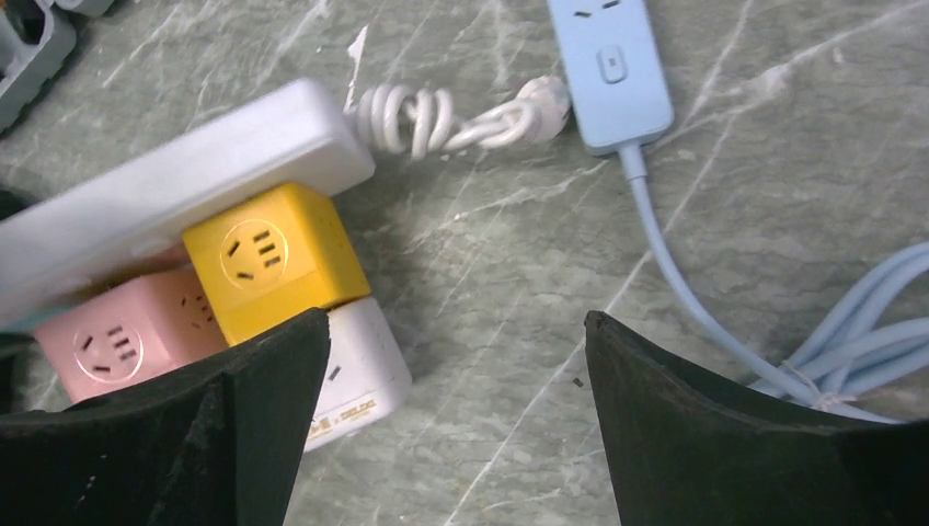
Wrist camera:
1. Lateral offset, tool tip to the pink cube?
Left 14.8 cm.
2. Give me the side offset to the yellow cube plug, measured from the fingertips.
Left 8.5 cm.
3. How far does the hand have to reach forward to get level with the yellow cube plug?
~5.9 cm.
